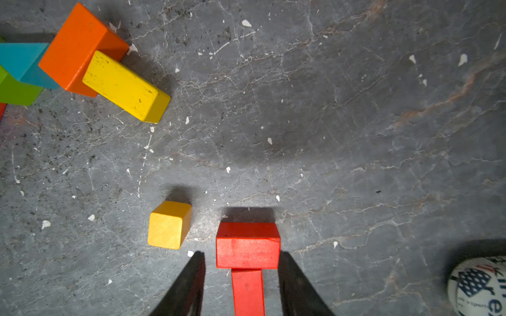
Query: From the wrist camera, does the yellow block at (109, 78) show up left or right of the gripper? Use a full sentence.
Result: The side of the gripper that the yellow block at (109, 78) is on is the left.
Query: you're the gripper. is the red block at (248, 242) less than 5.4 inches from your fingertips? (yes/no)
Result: yes
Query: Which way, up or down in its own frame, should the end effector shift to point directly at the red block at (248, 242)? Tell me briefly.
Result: It's down in the gripper's frame.
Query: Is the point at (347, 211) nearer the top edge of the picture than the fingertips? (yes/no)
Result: Yes.
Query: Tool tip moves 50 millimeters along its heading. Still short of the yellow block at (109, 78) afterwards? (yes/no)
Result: yes
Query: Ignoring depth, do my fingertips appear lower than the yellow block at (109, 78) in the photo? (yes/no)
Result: Yes.
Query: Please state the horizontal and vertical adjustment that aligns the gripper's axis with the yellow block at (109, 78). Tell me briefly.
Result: Move 4.4 inches left and 3.1 inches up.
